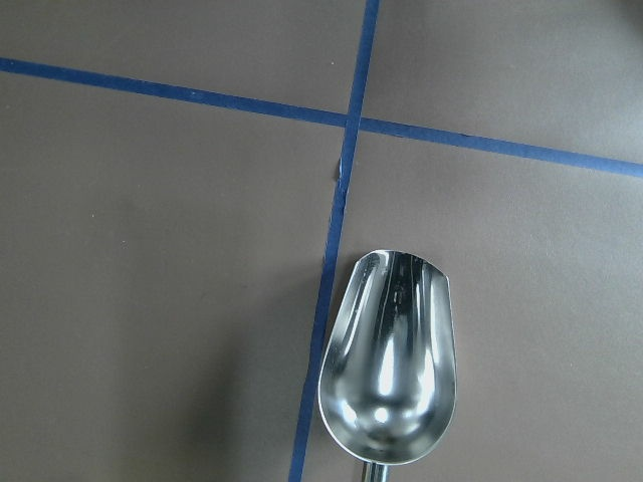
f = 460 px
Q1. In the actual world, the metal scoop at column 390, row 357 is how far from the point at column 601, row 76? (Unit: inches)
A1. 10.8 in

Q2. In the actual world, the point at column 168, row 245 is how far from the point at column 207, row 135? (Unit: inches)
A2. 3.5 in

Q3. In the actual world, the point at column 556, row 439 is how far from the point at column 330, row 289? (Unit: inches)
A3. 8.6 in

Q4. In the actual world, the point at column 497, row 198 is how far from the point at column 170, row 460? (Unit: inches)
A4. 12.8 in

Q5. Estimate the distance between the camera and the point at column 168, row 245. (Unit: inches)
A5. 14.0 in

